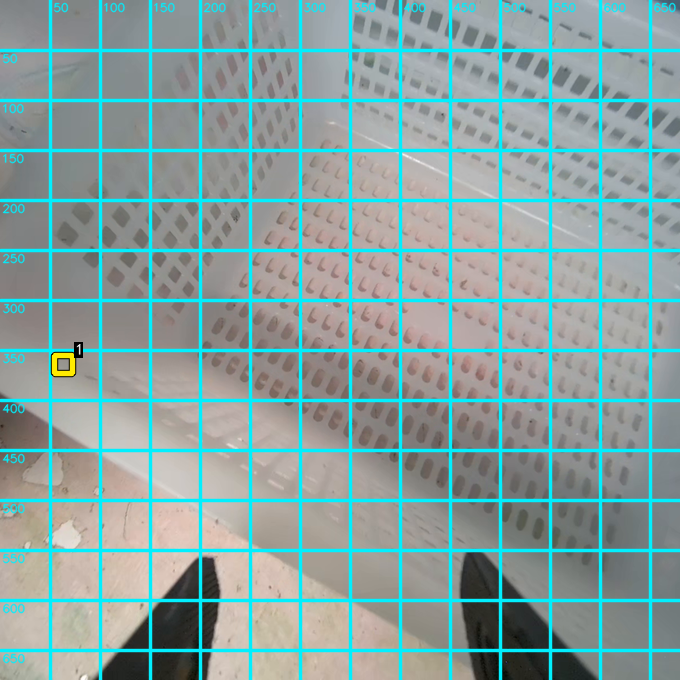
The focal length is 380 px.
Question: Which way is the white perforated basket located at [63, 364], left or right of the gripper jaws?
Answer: Left.

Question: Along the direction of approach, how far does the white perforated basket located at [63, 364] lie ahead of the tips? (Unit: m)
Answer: 0.054 meters.

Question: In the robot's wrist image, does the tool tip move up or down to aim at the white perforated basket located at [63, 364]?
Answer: Up.

